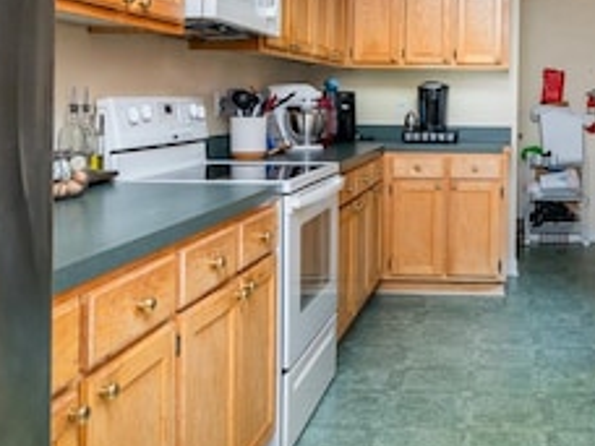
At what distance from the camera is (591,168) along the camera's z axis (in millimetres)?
5236

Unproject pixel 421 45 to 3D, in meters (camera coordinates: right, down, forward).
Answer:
(0.78, -1.12, 4.18)

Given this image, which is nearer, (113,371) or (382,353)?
(113,371)

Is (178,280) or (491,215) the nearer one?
(178,280)

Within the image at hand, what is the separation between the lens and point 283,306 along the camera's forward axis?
7.73 feet

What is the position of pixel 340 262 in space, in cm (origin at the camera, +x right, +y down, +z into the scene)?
(22, 17, 324)

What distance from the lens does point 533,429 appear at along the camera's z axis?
2.37 meters

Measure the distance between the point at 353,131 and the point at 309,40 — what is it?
1014 mm

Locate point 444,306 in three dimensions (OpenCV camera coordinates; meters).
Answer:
(0.85, 0.47, 3.91)

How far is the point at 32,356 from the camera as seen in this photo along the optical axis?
91 centimetres

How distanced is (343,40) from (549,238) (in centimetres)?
247

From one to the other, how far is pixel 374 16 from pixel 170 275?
3.02 meters

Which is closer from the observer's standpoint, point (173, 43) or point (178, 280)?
point (178, 280)

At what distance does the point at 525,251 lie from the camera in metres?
5.08

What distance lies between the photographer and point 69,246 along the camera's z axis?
1.42 meters

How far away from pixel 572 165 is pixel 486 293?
5.75ft

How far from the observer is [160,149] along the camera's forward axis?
2704 millimetres

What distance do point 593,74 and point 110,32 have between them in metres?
4.06

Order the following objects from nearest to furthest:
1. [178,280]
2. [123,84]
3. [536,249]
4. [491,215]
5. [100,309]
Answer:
[100,309], [178,280], [123,84], [491,215], [536,249]

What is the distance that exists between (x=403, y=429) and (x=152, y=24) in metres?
1.56

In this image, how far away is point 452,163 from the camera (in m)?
4.06

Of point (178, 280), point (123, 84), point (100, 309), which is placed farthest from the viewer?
point (123, 84)

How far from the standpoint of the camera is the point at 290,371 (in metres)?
2.42
